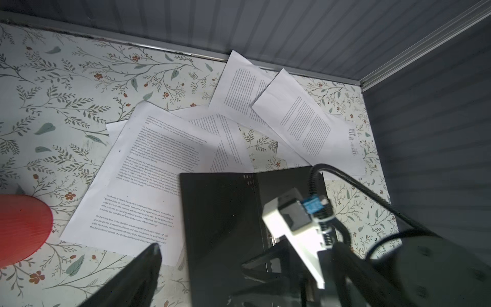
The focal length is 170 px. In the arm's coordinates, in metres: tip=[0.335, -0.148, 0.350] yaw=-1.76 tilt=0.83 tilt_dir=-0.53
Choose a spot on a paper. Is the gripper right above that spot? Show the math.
Paper: at (128, 214)
Going straight down, the gripper lands at: (193, 221)
Offset right in the picture ≈ -0.129 m
Offset up in the picture ≈ 0.015 m
Picture right, in the arm's axes = (cos(yaw), sin(yaw)) = (cos(-1.76), sin(-1.76)) = (-0.188, -0.982)
Picture up, in the arm's axes = (-sin(yaw), cos(yaw)) = (0.982, -0.188)
Move = offset right × picture right + offset up × picture up = -0.129 × (-0.188, -0.982) + 0.015 × (0.982, -0.188) = (0.039, 0.124) m
New position = tip + move = (0.335, -0.148) + (0.039, 0.124) = (0.374, -0.024) m
Distance to move = √(0.039² + 0.124²) = 0.130 m
Lined up (within 0.02 m)? 0.130 ≥ 0.02, so no
